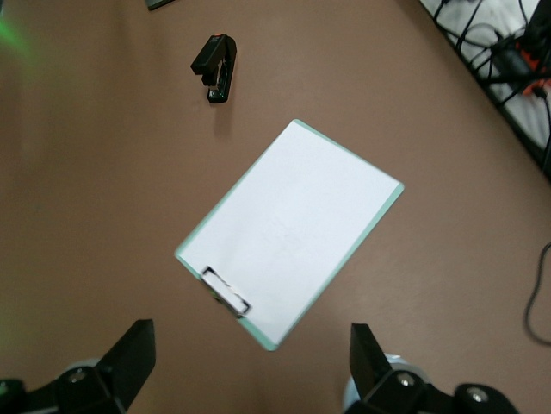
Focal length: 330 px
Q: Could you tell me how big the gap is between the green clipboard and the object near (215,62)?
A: roughly 135 millimetres
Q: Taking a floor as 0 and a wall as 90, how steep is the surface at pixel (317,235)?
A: roughly 0 deg
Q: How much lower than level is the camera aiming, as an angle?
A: roughly 66 deg
